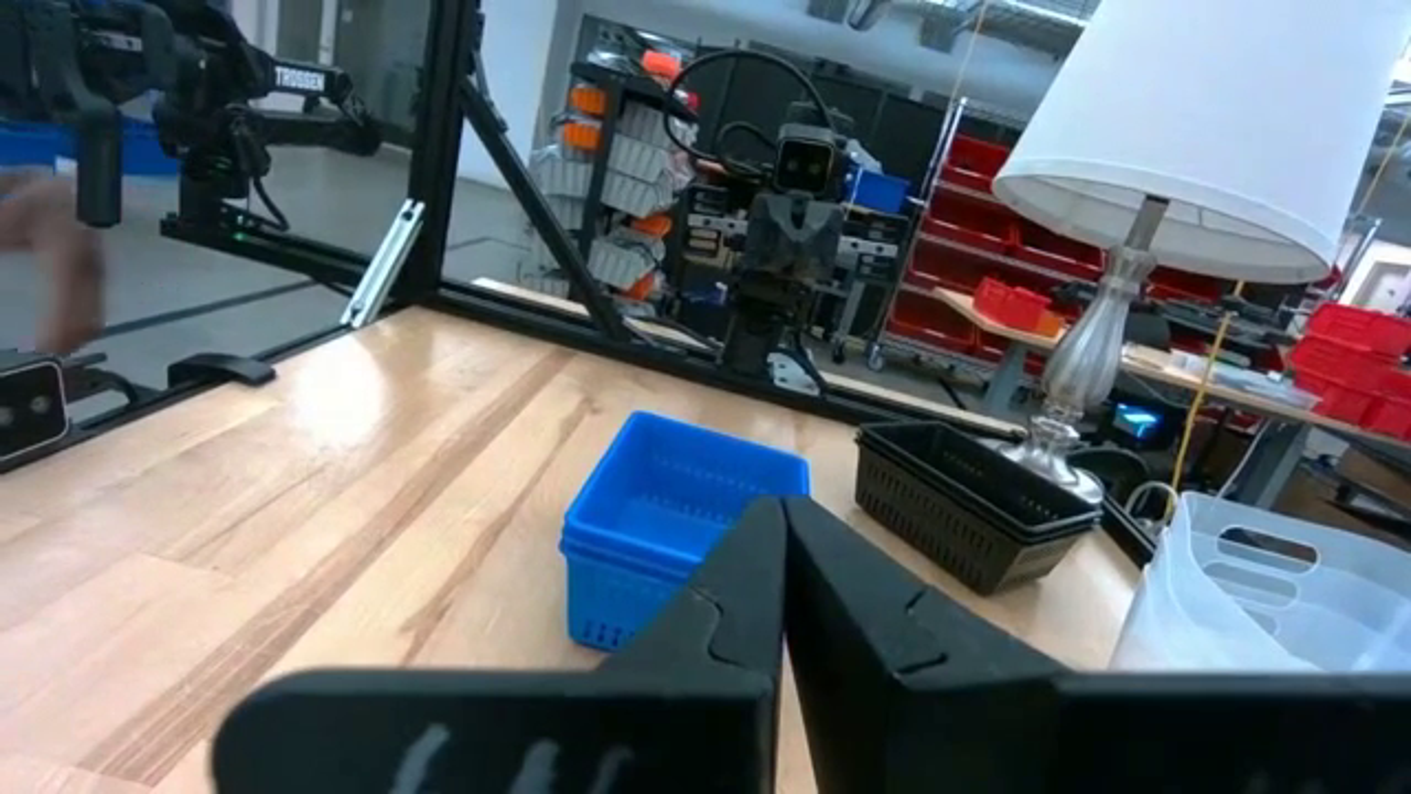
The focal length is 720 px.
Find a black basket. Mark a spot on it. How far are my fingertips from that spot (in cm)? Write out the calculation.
Where the fingertips would meet: at (778, 521), depth ~ 10.9 cm
Black basket: at (966, 506), depth ~ 47.8 cm
Forward = object depth - fingertip depth = 47.8 - 10.9 = 36.9 cm
Right of the fingertips ~ 16.2 cm
Down from the fingertips ~ 5.3 cm
Total distance = sqrt(forward**2 + right**2 + down**2) = sqrt(36.9**2 + 16.2**2 + 5.3**2) = 40.6 cm
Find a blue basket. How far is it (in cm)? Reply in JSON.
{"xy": [677, 477], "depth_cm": 44.8}
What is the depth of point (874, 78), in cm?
432.7
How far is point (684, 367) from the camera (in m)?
0.76
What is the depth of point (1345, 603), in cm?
37.5
